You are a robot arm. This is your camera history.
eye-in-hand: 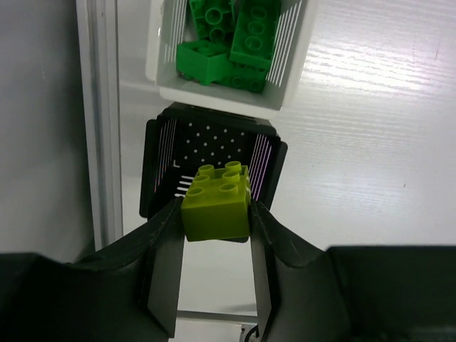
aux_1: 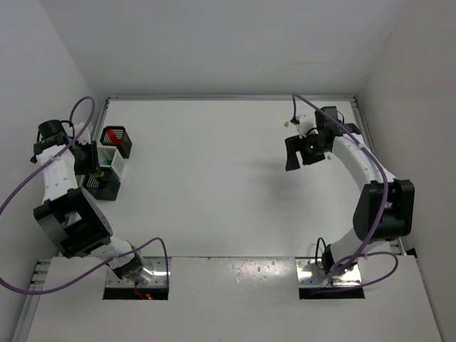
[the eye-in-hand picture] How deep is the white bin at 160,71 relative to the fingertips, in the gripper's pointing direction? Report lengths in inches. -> 2.7
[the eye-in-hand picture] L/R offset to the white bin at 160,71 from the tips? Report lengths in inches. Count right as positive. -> -1.3
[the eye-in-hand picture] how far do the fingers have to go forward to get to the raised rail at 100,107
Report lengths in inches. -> 6.7
